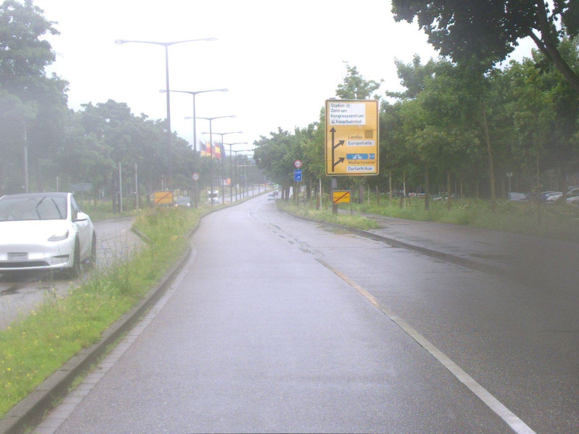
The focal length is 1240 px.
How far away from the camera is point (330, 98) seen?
69.2 metres

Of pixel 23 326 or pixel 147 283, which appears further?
pixel 147 283

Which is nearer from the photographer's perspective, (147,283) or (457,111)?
(147,283)

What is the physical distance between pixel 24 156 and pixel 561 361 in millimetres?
70682

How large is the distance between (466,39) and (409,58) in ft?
127

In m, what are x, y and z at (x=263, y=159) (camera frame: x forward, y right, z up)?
(69.78, -1.46, 3.23)

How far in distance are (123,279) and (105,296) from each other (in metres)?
1.02

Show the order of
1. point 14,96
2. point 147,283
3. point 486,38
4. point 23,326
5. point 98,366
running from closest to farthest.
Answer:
point 98,366, point 23,326, point 147,283, point 486,38, point 14,96

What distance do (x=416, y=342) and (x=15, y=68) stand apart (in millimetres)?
56607

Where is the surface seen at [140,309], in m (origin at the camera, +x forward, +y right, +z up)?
(14.51, -1.75, -1.07)

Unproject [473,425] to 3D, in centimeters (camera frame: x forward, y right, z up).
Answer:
(814, 121, -136)

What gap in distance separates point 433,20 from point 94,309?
73.4ft

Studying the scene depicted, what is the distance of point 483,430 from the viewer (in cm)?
811

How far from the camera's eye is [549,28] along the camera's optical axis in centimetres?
3120

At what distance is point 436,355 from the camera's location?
1181 cm

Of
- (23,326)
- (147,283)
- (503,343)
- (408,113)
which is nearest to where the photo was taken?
(23,326)

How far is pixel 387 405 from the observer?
890 centimetres

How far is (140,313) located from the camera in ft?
47.3

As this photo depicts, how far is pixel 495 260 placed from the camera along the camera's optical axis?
25779mm

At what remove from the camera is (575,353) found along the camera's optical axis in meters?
12.1

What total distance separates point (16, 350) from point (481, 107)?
138 ft

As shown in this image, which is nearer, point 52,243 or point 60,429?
point 60,429

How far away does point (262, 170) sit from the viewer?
6975 centimetres
